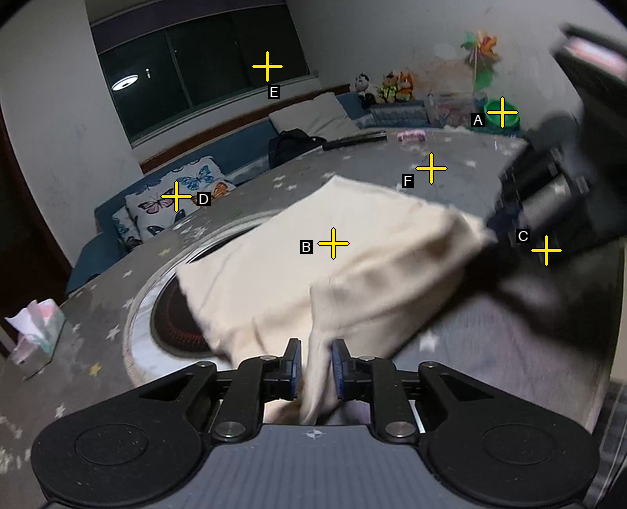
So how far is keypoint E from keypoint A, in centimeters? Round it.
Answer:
roughly 228 cm
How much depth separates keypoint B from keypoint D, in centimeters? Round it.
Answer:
roughly 110 cm
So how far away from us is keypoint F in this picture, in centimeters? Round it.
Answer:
roughly 42 cm
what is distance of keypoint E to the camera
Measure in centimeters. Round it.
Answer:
roughly 242 cm
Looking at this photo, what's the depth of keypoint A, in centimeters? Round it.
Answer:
roughly 142 cm
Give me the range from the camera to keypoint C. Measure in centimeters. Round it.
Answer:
roughly 13 cm
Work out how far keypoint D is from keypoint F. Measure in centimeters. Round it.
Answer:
roughly 139 cm
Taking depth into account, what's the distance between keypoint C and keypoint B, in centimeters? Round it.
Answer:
roughly 21 cm
